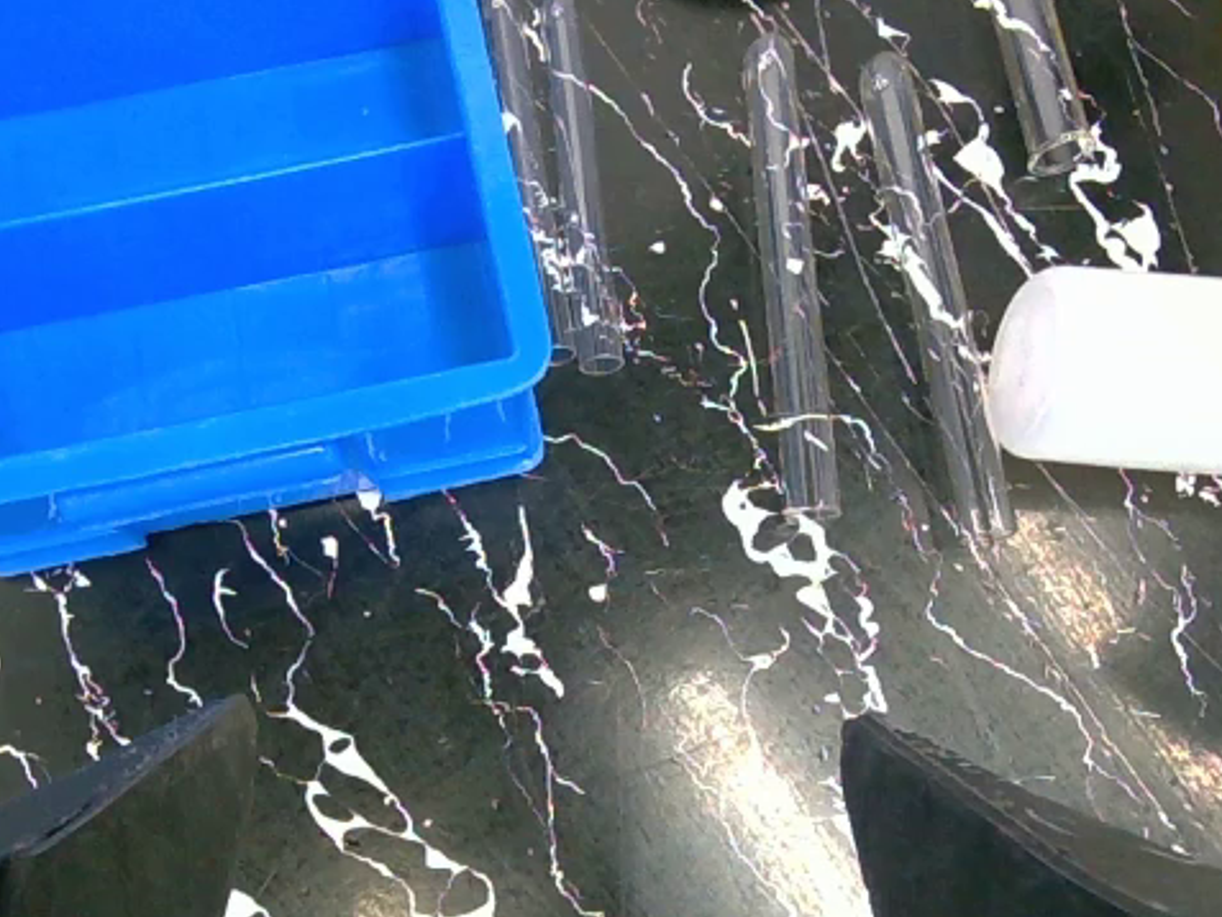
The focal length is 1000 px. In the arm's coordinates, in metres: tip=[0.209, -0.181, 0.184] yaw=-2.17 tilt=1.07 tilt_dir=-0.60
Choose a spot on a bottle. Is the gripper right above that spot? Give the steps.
Bottle: at (1118, 367)
Where the gripper would land: (559, 773)
Gap right in the picture ≈ 0.162 m
Gap up in the picture ≈ 0.116 m
Picture right, in the arm's axes = (cos(yaw), sin(yaw)) = (cos(-2.17), sin(-2.17)) = (-0.564, -0.826)
Picture up, in the arm's axes = (-sin(yaw), cos(yaw)) = (0.826, -0.564)
Move = gap right × picture right + gap up × picture up = 0.162 × (-0.564, -0.826) + 0.116 × (0.826, -0.564) = (0.004, -0.199) m
Goal = tip + move = (0.209, -0.181) + (0.004, -0.199) = (0.213, -0.380) m
Distance to move = √(0.004² + (-0.199)²) = 0.199 m
Lined up (within 0.02 m)? 0.199 ≥ 0.02, so no
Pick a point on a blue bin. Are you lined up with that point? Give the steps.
Blue bin: at (139, 257)
Where the gripper would land: (559, 773)
Gap right in the picture ≈ -0.136 m
Gap up in the picture ≈ 0.158 m
Picture right, in the arm's axes = (cos(yaw), sin(yaw)) = (cos(-2.17), sin(-2.17)) = (-0.564, -0.826)
Picture up, in the arm's axes = (-sin(yaw), cos(yaw)) = (0.826, -0.564)
Move = gap right × picture right + gap up × picture up = -0.136 × (-0.564, -0.826) + 0.158 × (0.826, -0.564) = (0.207, 0.023) m
Goal = tip + move = (0.209, -0.181) + (0.207, 0.023) = (0.416, -0.158) m
Distance to move = √(0.207² + 0.023²) = 0.208 m
Lined up (within 0.02 m)? 0.208 ≥ 0.02, so no
